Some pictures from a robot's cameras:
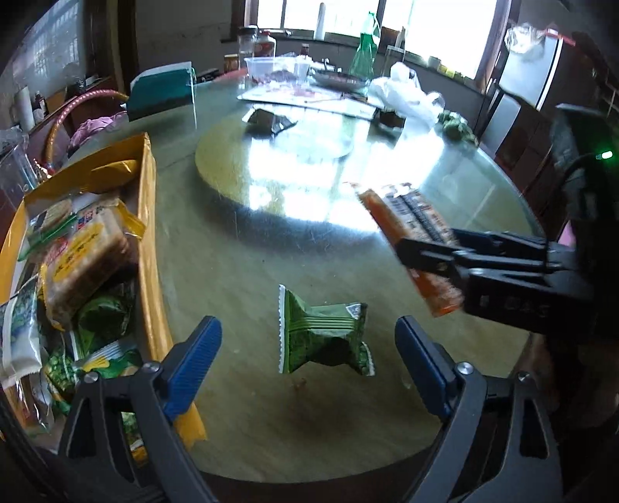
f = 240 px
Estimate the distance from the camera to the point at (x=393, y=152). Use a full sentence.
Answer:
The point at (x=393, y=152) appears at a camera distance of 335 millimeters.
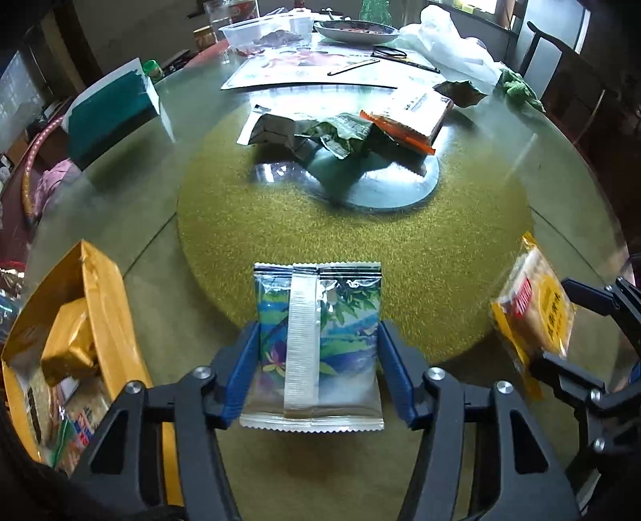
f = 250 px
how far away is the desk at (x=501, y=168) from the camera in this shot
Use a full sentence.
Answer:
Relative to the camera, the desk at (x=501, y=168) sits at a depth of 188 millimeters.
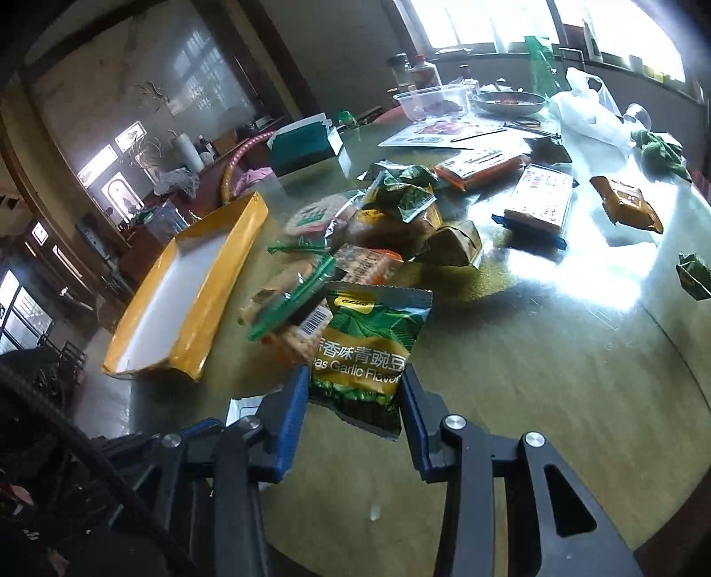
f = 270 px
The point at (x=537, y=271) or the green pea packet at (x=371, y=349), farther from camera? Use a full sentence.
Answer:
Of the point at (x=537, y=271) and the green pea packet at (x=371, y=349), the camera is farther from the point at (x=537, y=271).
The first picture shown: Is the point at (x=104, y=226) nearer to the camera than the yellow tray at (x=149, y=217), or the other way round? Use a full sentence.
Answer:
In the comparison between the yellow tray at (x=149, y=217) and the point at (x=104, y=226), the closer to the camera is the point at (x=104, y=226).
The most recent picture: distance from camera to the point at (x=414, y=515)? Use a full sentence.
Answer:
The range from the camera to the point at (x=414, y=515) is 127 millimeters.
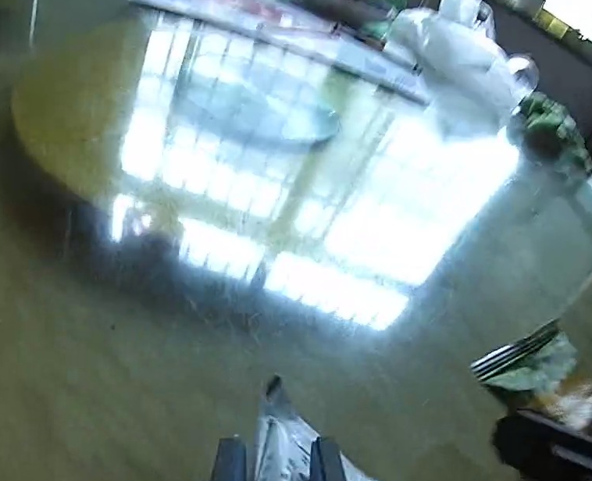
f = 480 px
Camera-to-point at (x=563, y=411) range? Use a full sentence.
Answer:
The estimated depth of the point at (x=563, y=411) from the camera is 137 millimeters.
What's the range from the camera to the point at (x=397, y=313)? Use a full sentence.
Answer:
Looking through the camera, the point at (x=397, y=313) is about 244 millimeters away.
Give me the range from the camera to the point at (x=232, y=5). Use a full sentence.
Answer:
In camera coordinates, the point at (x=232, y=5) has a depth of 478 millimeters.
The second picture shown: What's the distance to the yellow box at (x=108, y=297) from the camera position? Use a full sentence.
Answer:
The z-distance from the camera to the yellow box at (x=108, y=297) is 109 millimeters.
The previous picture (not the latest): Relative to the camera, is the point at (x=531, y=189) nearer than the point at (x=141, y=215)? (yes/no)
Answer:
Yes
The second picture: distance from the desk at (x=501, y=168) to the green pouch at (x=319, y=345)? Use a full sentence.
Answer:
The green pouch at (x=319, y=345) lies at a distance from the desk at (x=501, y=168) of about 246 millimeters.
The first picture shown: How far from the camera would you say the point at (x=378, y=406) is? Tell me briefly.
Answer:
The point at (x=378, y=406) is at a depth of 148 millimeters.
